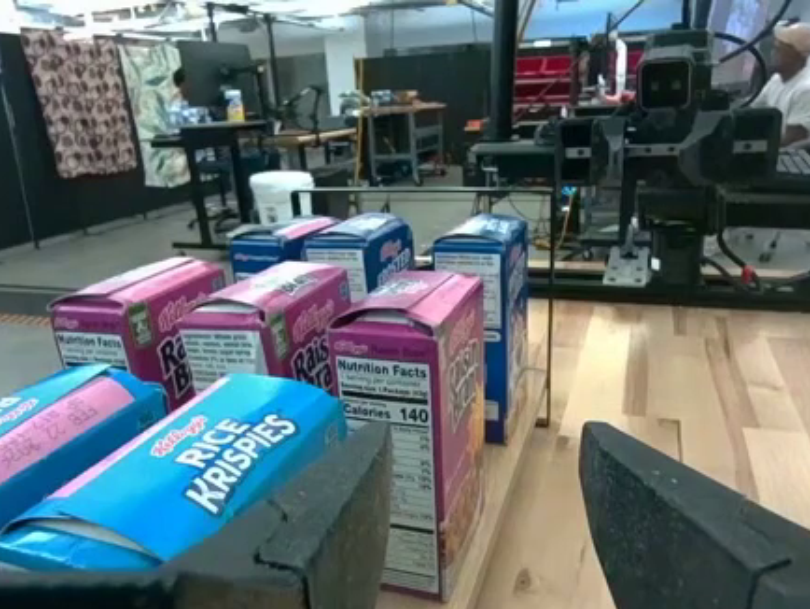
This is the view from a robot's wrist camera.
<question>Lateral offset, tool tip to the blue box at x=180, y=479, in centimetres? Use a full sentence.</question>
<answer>The arm's lateral step to align the jaws with the blue box at x=180, y=479 is 6.2 cm to the left.</answer>
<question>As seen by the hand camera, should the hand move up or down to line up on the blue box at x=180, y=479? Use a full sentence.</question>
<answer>In the camera picture, the vertical way to aim at the blue box at x=180, y=479 is down.</answer>
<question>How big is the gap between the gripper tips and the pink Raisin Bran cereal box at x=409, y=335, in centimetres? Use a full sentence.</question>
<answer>Distance from the claw tips to the pink Raisin Bran cereal box at x=409, y=335 is estimated at 10.6 cm.</answer>
